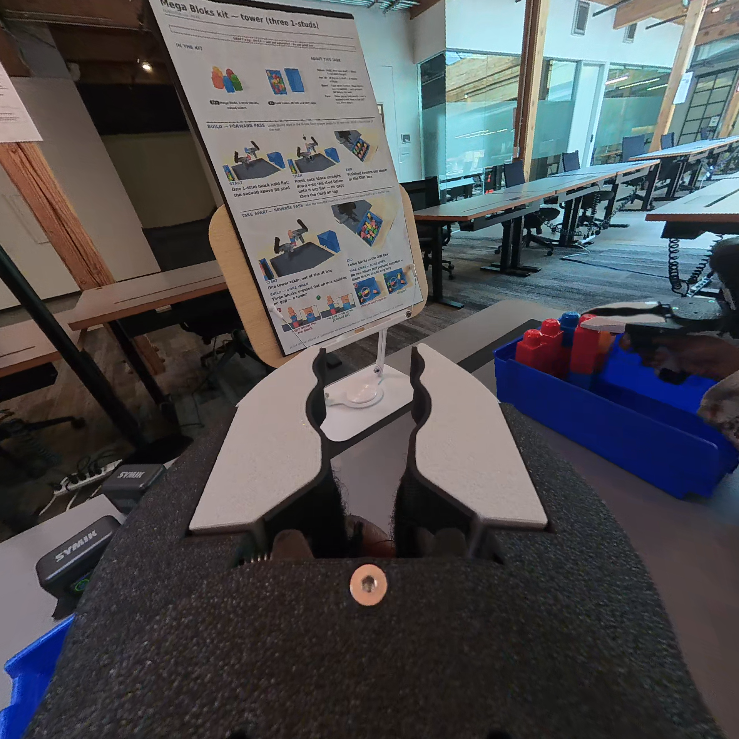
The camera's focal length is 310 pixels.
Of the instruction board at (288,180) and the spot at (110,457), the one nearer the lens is the instruction board at (288,180).
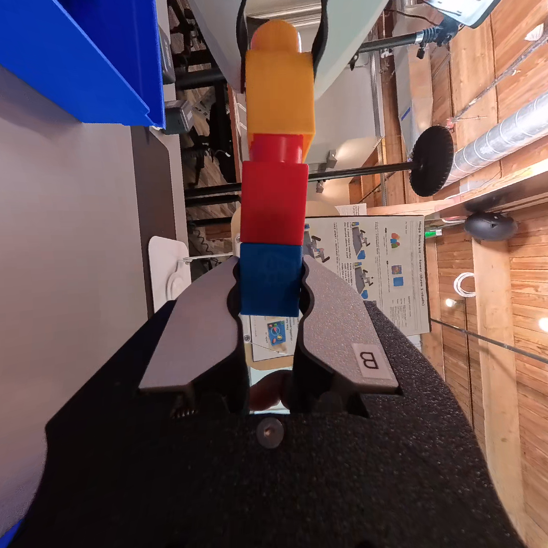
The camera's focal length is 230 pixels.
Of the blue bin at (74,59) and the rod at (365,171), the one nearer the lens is the blue bin.
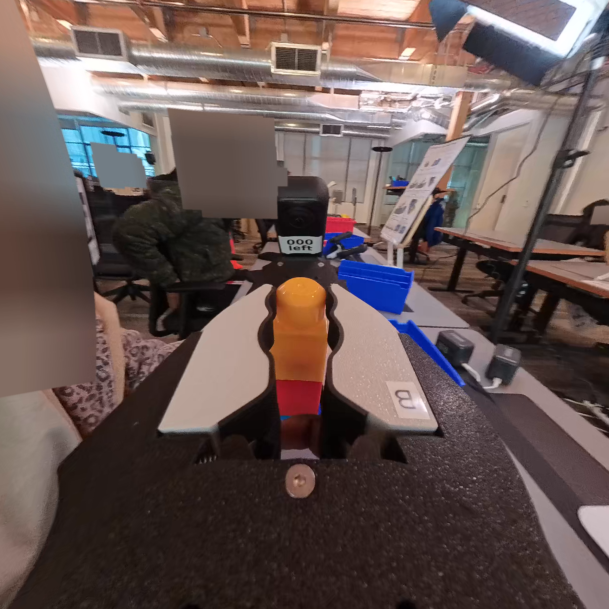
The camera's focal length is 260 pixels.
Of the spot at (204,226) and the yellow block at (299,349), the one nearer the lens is the yellow block at (299,349).
